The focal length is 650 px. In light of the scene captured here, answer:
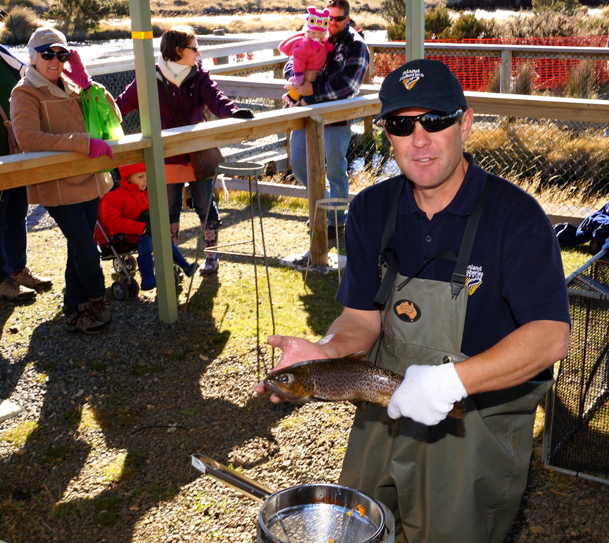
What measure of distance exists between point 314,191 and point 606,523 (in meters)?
3.88

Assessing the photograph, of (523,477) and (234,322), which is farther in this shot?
(234,322)

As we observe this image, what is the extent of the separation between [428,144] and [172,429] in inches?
101

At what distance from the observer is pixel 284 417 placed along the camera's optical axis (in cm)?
402

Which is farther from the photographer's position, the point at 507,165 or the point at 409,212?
the point at 507,165

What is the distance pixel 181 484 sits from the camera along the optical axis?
3445 mm

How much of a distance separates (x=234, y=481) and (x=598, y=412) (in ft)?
7.74

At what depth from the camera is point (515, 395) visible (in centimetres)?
210

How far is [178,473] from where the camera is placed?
3527 millimetres

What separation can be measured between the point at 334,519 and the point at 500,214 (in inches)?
41.9

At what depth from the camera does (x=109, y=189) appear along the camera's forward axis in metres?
4.95

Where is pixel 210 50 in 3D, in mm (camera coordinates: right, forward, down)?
(-1289, 8828, -3022)

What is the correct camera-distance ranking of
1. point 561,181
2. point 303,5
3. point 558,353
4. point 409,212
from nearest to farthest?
point 558,353
point 409,212
point 561,181
point 303,5

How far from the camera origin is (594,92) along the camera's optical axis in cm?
1231

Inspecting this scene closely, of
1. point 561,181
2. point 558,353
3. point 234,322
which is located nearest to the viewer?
point 558,353

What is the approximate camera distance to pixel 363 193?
2.39 meters

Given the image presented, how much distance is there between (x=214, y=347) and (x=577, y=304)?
8.69ft

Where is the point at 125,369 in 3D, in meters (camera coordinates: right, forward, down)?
(-1.27, 4.58, 0.70)

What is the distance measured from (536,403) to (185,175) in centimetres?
416

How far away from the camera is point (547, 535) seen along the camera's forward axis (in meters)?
3.03

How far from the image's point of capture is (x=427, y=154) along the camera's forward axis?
2.14 metres

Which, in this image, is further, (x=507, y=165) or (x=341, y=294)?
(x=507, y=165)

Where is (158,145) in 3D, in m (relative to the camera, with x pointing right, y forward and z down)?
(-1.08, 4.75, -0.93)
